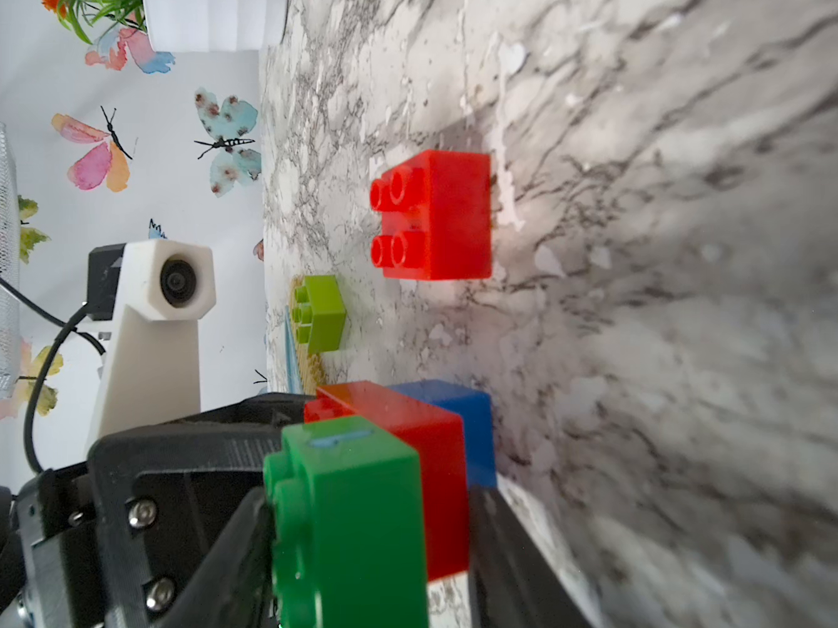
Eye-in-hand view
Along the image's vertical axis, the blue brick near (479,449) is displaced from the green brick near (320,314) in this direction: down.
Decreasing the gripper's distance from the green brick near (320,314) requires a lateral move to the left.
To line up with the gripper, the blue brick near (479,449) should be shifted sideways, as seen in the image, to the left.
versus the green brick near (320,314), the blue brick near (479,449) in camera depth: closer
